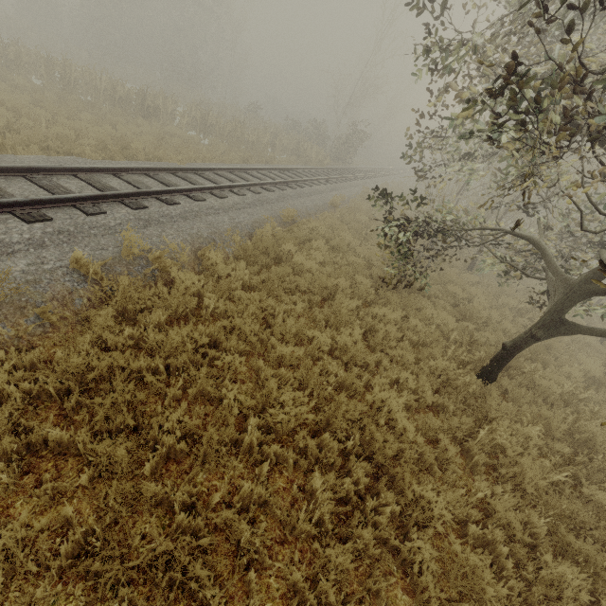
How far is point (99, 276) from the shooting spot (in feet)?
16.5

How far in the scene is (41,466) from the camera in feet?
10.2

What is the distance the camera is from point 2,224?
498 centimetres

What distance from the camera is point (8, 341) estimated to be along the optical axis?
155 inches

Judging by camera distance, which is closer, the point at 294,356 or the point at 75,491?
the point at 75,491

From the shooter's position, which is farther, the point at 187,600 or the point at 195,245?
the point at 195,245

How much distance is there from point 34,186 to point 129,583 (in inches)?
292

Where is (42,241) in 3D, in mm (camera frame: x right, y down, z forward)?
(-4412, -1033, 5125)

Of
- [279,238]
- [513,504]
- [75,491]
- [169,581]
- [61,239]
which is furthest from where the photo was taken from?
[279,238]

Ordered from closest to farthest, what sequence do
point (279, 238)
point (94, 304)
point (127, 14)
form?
1. point (94, 304)
2. point (279, 238)
3. point (127, 14)

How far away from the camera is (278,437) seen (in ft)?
13.8

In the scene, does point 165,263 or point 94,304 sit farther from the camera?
point 165,263

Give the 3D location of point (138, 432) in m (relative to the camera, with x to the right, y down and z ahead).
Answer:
(-2.01, 1.58, 3.71)

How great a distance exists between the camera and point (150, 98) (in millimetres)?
17734

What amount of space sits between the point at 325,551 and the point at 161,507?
1.78 m

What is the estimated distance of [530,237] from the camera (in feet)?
20.6

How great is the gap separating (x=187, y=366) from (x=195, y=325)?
1.21m

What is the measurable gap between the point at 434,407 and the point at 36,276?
279 inches

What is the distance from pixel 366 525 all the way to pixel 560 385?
6930mm

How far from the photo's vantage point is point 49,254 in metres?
5.02

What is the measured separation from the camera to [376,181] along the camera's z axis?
90.8ft
